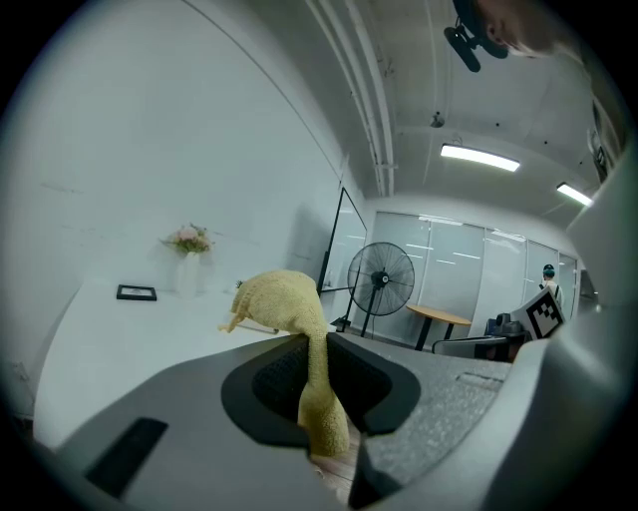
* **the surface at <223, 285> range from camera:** 2.5 ft
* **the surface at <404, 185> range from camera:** 9.7 ft
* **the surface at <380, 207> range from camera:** 10.2 ft
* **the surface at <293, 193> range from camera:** 3.9 ft
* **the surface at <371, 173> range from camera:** 10.6 ft
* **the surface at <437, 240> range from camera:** 8.2 ft
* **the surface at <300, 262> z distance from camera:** 4.7 ft
